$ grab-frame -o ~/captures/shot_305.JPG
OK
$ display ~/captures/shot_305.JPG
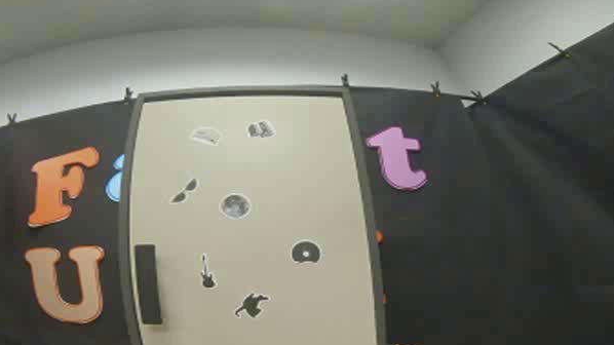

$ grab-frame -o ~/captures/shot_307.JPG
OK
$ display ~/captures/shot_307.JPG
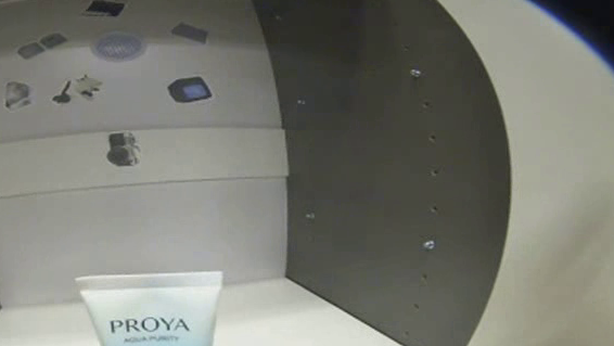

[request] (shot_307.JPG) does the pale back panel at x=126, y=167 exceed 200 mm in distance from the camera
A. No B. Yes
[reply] B.
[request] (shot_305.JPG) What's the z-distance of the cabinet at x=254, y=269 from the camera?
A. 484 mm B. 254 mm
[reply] A.
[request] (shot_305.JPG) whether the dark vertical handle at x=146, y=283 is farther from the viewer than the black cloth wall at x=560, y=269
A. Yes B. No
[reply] B.
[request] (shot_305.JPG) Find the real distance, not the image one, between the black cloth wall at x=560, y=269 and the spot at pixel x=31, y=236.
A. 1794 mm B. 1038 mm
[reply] A.
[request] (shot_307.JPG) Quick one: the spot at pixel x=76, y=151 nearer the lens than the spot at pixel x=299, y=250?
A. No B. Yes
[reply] B.
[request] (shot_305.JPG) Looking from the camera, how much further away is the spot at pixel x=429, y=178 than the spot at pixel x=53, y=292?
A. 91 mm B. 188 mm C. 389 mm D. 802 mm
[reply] C.
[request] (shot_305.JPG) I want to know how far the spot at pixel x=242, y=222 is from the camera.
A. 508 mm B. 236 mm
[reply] A.
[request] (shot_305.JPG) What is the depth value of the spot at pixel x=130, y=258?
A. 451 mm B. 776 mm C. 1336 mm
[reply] A.
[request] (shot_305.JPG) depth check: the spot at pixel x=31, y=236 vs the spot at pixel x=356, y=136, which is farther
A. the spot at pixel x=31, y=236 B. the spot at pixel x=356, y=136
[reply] A.
